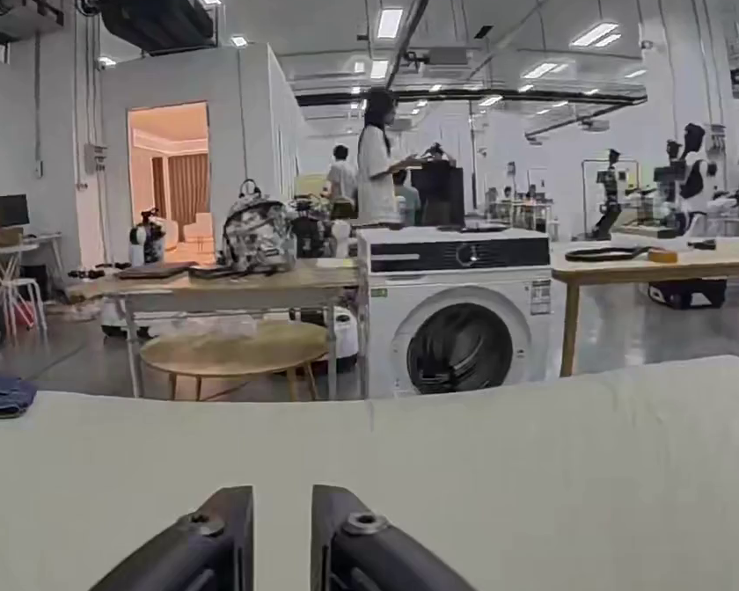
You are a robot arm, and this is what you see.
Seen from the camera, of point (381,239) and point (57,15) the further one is point (57,15).
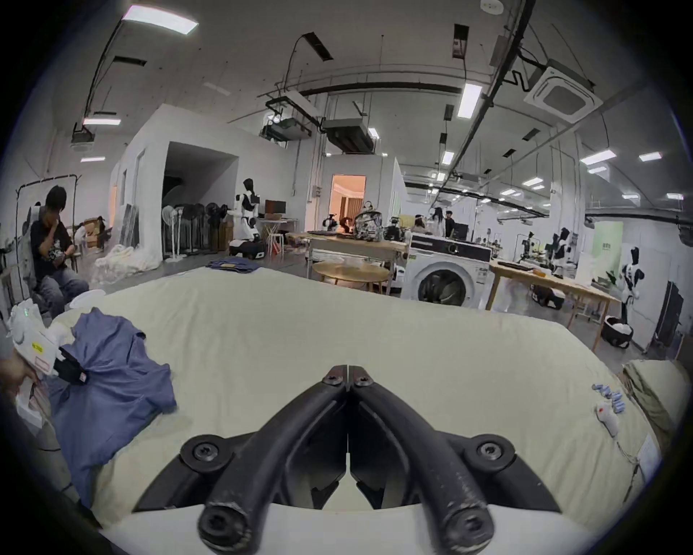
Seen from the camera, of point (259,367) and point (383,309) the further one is point (383,309).
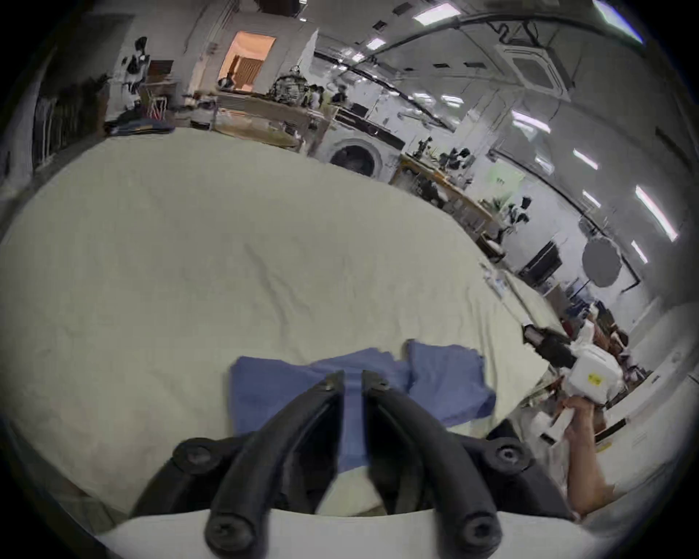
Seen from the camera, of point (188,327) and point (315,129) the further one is point (315,129).
